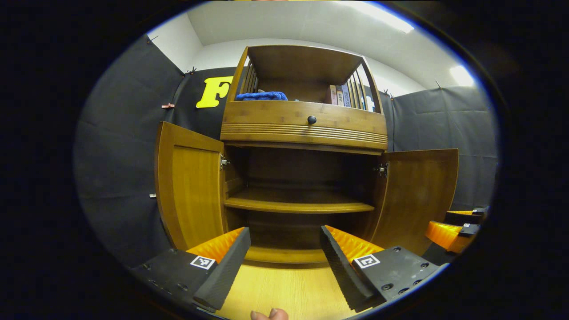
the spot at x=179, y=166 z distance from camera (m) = 0.084
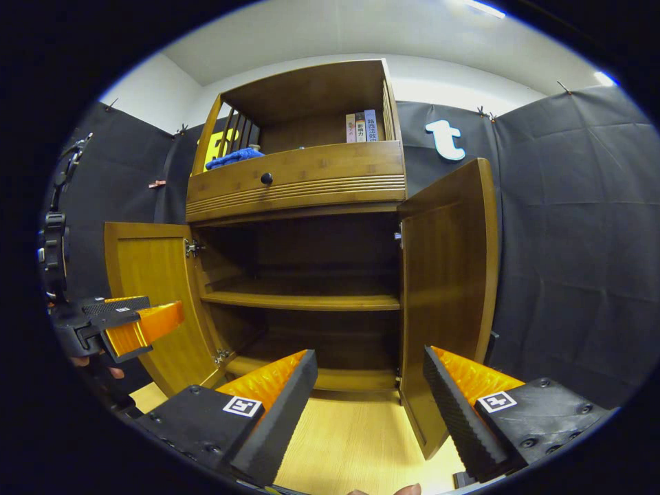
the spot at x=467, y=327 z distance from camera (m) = 0.155
